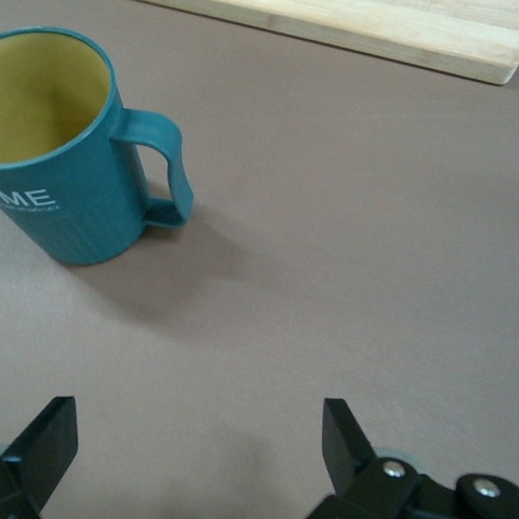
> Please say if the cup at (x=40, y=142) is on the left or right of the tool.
left
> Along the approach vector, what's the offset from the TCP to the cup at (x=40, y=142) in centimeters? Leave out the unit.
8.7
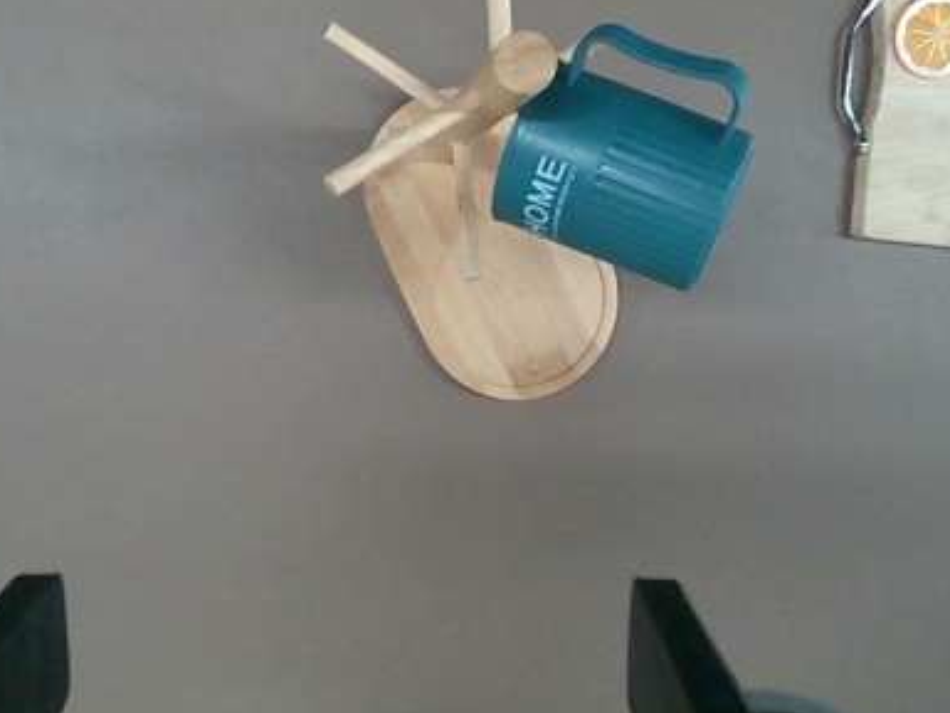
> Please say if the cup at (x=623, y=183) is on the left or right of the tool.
right
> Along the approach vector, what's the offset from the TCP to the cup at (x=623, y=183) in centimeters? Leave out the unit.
25.1
